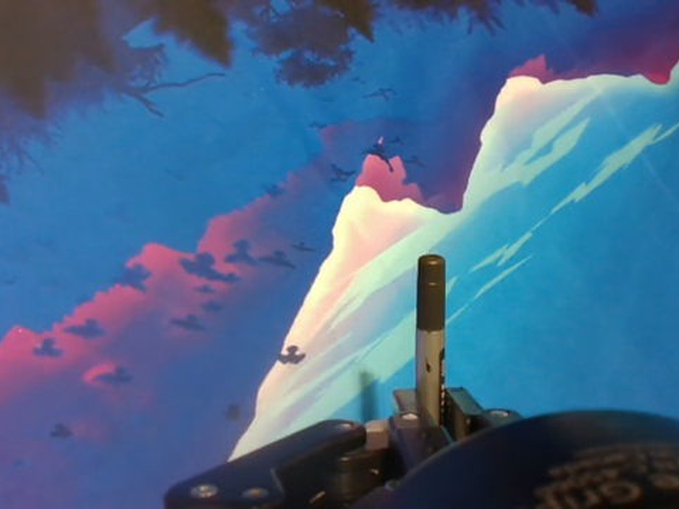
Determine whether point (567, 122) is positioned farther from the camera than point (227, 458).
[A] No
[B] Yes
[B] Yes
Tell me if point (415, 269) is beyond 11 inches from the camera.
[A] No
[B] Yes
[B] Yes
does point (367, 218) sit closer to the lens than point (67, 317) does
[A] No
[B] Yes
[A] No
